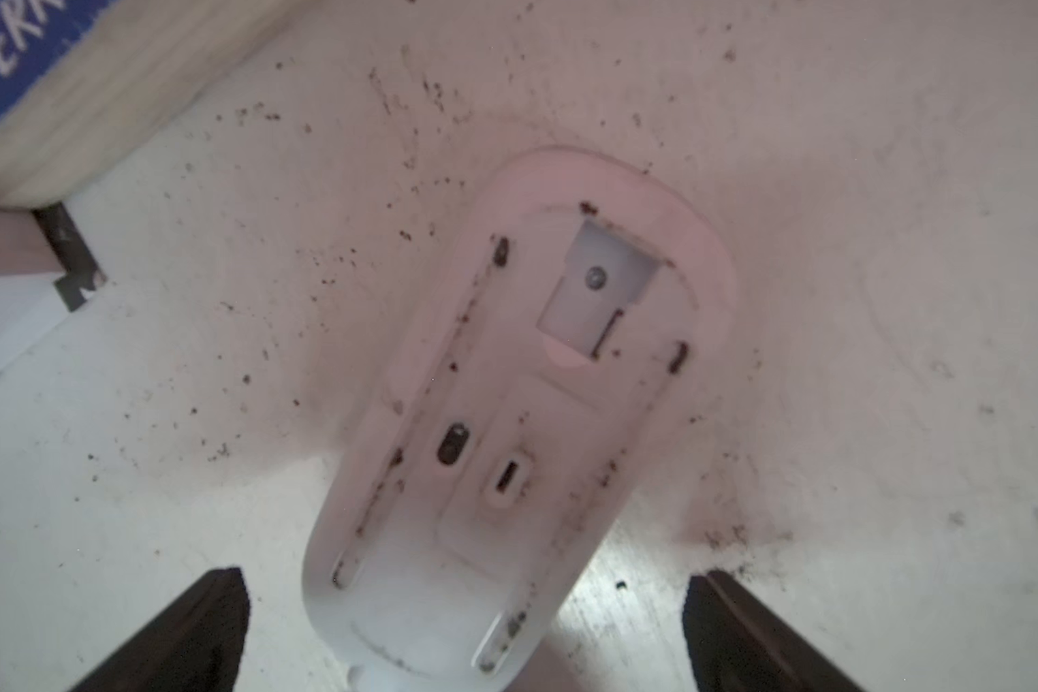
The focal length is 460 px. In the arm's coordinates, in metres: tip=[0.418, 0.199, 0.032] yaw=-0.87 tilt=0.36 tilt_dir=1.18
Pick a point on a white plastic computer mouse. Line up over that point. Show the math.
White plastic computer mouse: pixel (575, 311)
Spot straight below the gripper: (477, 598)
Offset right in the picture: about 0.017 m
Offset up in the picture: about 0.056 m
Picture right, in the arm's axes = (cos(yaw), sin(yaw)) = (cos(-0.87), sin(-0.87)) = (0.645, -0.764)
Picture up, in the arm's axes = (-sin(yaw), cos(yaw)) = (0.764, 0.645)
Move = offset right * picture right + offset up * picture up = 0.017 * (0.645, -0.764) + 0.056 * (0.764, 0.645) = (0.054, 0.023) m
New position = tip + move = (0.418, 0.199) + (0.054, 0.023) = (0.472, 0.222) m
Length of the move = sqrt(0.054^2 + 0.023^2) = 0.059 m
Lined up before the move (within 0.02 m)? 0.059 >= 0.02, so no
